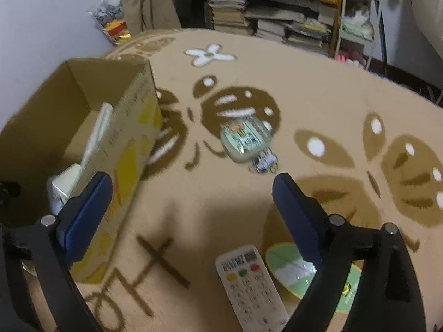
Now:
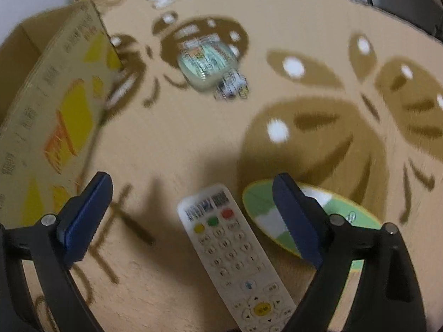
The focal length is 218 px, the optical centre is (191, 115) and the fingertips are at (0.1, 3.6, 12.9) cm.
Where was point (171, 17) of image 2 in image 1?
[211, 81]
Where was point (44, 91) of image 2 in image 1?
[107, 152]
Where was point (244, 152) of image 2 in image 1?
[269, 217]
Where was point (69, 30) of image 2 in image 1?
[130, 94]
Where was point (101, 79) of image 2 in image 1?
[148, 137]
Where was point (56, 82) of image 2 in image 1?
[116, 143]
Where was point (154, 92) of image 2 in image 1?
[195, 156]
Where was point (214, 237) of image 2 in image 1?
[242, 284]
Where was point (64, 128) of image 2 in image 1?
[117, 183]
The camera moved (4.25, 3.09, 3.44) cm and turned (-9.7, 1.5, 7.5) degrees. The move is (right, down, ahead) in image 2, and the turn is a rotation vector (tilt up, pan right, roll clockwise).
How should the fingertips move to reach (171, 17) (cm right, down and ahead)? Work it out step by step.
Same point in image 1: (211, 81)
Lens distortion: small
With the camera's turn undone = (211, 81) rotated by (9.7, -1.5, -7.5) degrees = (199, 40)
Parallax in x = 199 − 171 = 28 px
Pixels from centre = 199 − 191 = 8 px
Depth = (focal length × move right − pixels from centre × move ahead) / parallax = (218 × 4.25 − 8 × 3.44) / 28 = (926.5 − 27.52) / 28 = 898.98 / 28 = 32.1 cm
Right of the camera ≈ -3.2 cm
Down from the camera ≈ -15.5 cm
Offset = (right, down, depth) − fingertips = (-3.2, -15.5, 32.1) − (0.1, 3.6, 12.9) = (-3.3, -19.1, 19.2) cm
Between the fingers? no
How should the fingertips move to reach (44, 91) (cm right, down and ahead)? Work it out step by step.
Same point in image 1: (107, 152)
Lens distortion: too large to triangulate
Estimated depth ≈ 14.3 cm
Right of the camera ≈ -11.6 cm
Down from the camera ≈ -1.9 cm
Offset = (right, down, depth) − fingertips = (-11.6, -1.9, 14.3) − (0.1, 3.6, 12.9) = (-11.7, -5.5, 1.4) cm
Between the fingers? no
